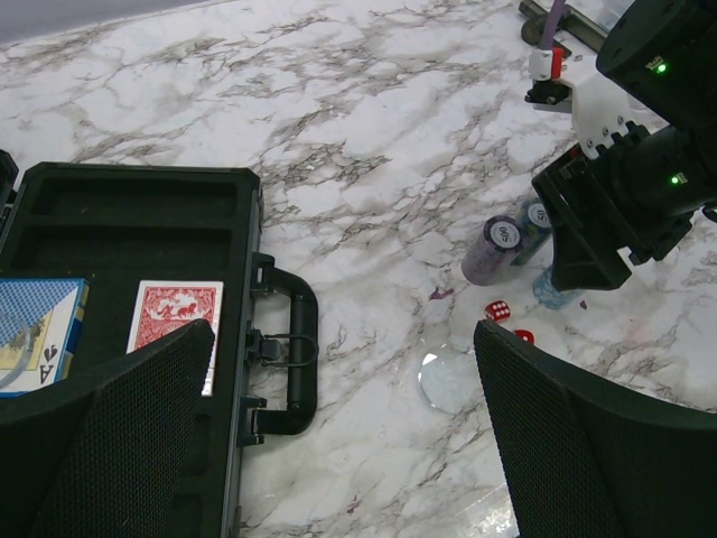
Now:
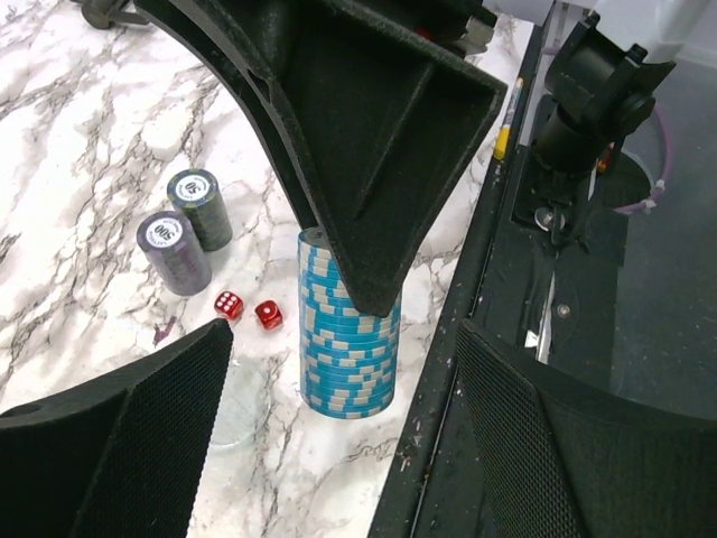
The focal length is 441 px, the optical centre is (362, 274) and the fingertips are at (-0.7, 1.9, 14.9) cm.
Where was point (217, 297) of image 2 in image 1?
[495, 301]
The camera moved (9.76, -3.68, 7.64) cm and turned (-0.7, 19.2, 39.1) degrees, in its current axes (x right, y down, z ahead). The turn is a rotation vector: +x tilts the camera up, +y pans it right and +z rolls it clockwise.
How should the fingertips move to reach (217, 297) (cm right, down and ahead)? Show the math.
Same point in image 1: (495, 301)
Lens distortion: small
With the camera's turn undone = (495, 301) rotated by (0.7, -19.2, -39.1) degrees = (340, 256)
Shift in x = 340 - 217 = 123 px
Pixels from centre = 340 - 362 = -22 px
Depth = (focal length · move right - pixels from centre · move ahead) / shift = (441 · 9.76 - (-22) · 7.64) / 123 = (4304.16 - (-168.08)) / 123 = 4472.24 / 123 = 36.4 cm
Right of the camera = (x - centre x) · depth / focal length = (217 - 362) · 36.4 / 441 = -12.0 cm
Down from the camera = (y - centre y) · depth / focal length = (297 - 274) · 36.4 / 441 = 1.9 cm
From the fingertips = (right, down, depth) - fingertips = (-12.0, 1.9, 36.4) - (-0.7, 1.9, 14.9) = (-11.3, 0.0, 21.5) cm
Between the fingers? no
